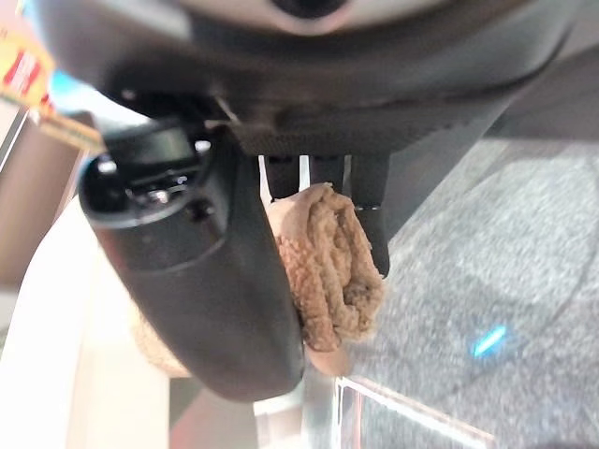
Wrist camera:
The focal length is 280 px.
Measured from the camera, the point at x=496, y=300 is 42 centimeters away.
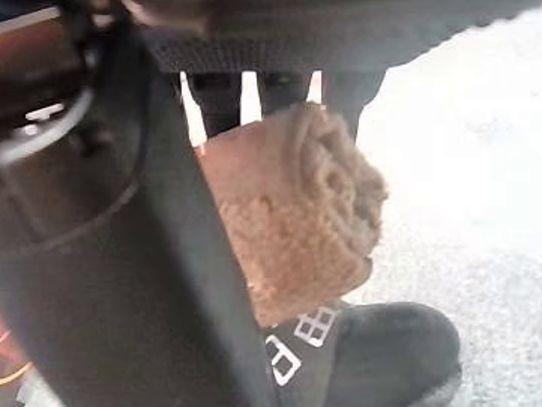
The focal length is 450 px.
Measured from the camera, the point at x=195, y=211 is 8 centimeters away.
